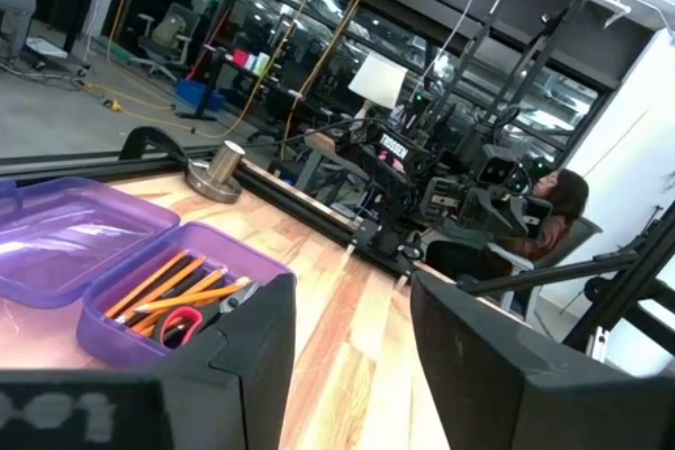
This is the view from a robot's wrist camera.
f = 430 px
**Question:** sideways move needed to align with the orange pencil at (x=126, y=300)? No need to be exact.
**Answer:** Left: 0.17 metres.

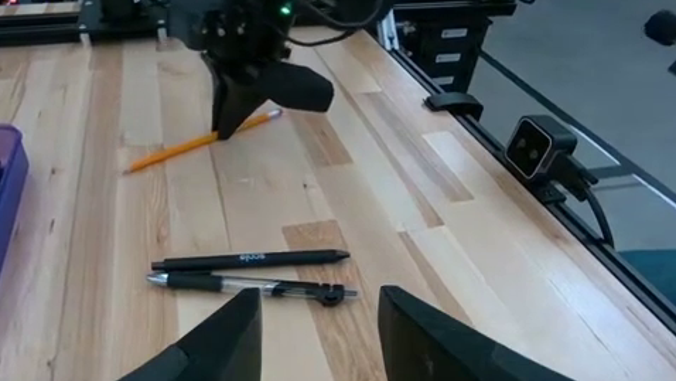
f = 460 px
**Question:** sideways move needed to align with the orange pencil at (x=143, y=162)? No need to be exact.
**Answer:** Left: 0.14 metres.

